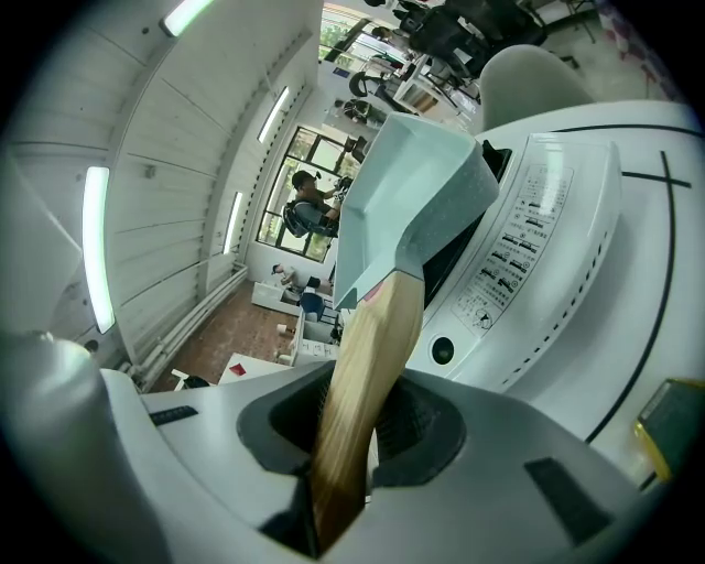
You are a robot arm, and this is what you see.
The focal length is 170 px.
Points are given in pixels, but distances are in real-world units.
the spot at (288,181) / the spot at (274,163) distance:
0.64 meters
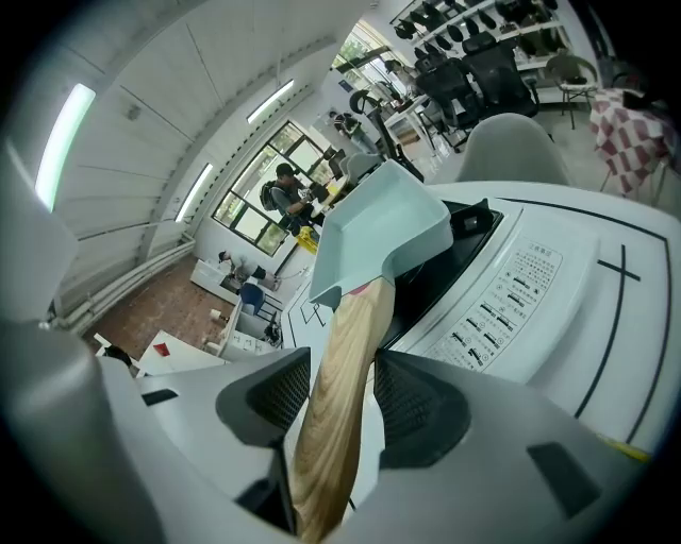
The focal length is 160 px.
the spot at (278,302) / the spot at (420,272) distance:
3.36 meters
